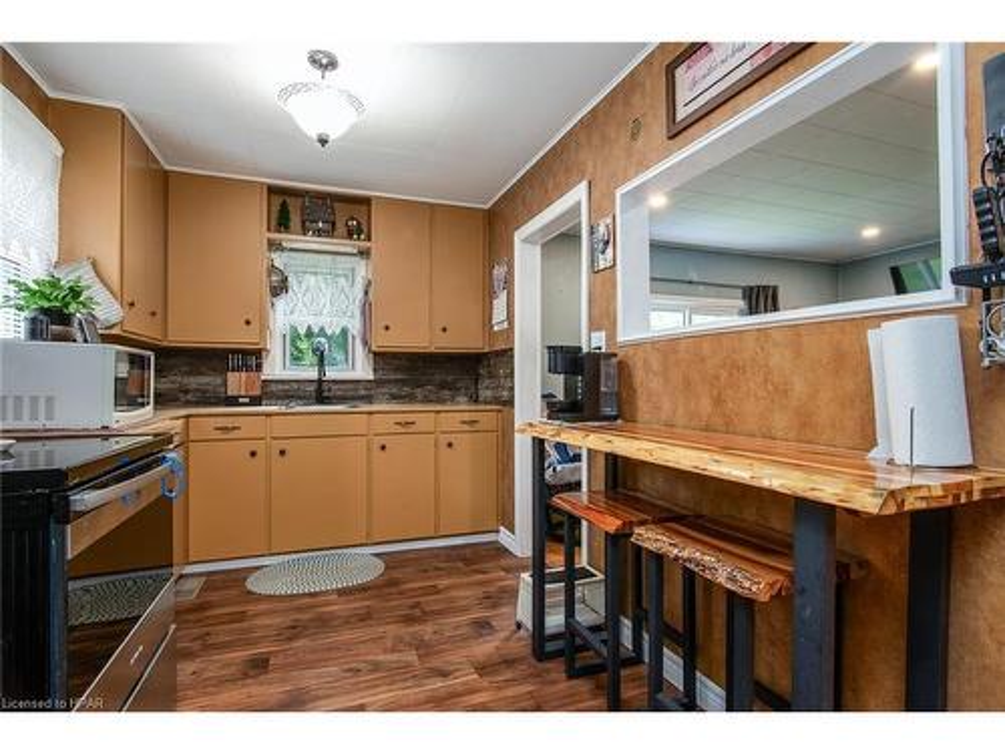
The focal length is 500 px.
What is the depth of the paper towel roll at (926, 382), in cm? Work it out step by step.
Opposite edges: (918, 317), (934, 468)
True span ~ 30.1 cm
Span in pixels = sqrt((934 - 918)**2 + (468 - 317)**2) = 152 px
Depth = focal length * true span / span in pixels = 500 * 30.1 / 152 = 99.0 cm
